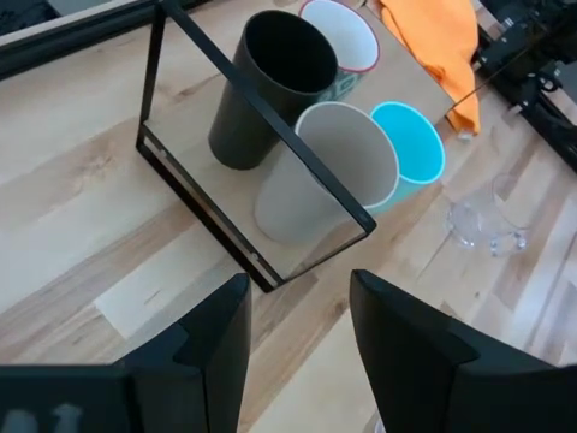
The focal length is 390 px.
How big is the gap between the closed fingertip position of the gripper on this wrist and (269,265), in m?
0.25

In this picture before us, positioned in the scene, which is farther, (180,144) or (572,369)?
(180,144)

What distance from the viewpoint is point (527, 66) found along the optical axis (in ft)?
2.29

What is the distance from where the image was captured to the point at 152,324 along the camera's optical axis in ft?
1.10

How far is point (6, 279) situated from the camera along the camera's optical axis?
0.984 ft

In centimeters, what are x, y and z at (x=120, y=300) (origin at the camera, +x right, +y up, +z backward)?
(-14.8, -7.4, -33.2)

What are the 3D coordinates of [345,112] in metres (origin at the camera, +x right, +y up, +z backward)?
(0.043, 0.079, -0.300)

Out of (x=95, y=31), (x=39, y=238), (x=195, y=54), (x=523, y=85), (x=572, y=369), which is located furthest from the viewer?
(x=523, y=85)

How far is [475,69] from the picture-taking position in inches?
28.82

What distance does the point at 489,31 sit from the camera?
0.80 meters

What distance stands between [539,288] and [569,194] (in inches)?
9.15

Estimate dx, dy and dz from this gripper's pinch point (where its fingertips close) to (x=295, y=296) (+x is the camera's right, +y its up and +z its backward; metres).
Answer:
(0.003, -0.063, -0.297)

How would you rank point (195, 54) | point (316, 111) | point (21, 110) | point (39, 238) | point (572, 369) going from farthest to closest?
point (195, 54) > point (21, 110) > point (39, 238) > point (316, 111) > point (572, 369)

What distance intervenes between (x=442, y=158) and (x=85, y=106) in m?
0.35

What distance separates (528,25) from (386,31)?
0.32 m

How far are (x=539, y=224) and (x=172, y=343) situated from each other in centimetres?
70.7

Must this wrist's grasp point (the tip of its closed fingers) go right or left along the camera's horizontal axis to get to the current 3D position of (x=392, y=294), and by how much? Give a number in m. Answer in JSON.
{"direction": "right", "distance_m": 0.020}

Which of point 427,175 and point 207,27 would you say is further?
point 207,27

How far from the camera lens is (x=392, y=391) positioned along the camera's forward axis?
8.1 centimetres

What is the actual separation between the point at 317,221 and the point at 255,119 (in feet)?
0.30

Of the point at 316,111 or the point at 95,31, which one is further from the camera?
the point at 95,31

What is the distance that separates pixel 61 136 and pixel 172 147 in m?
0.11

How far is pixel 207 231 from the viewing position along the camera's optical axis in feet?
1.28

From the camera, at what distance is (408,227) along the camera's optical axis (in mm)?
511

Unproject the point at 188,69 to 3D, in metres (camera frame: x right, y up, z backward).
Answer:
(-0.119, 0.174, -0.455)

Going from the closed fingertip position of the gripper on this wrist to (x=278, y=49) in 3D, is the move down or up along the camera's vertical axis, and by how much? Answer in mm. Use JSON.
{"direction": "up", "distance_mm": 156}

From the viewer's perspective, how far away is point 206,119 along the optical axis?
0.39m
